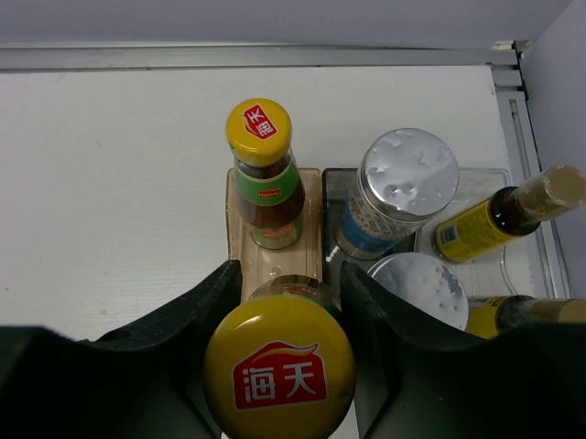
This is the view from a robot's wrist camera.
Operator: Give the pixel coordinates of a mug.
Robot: Mug not visible
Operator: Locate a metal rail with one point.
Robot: (247,57)
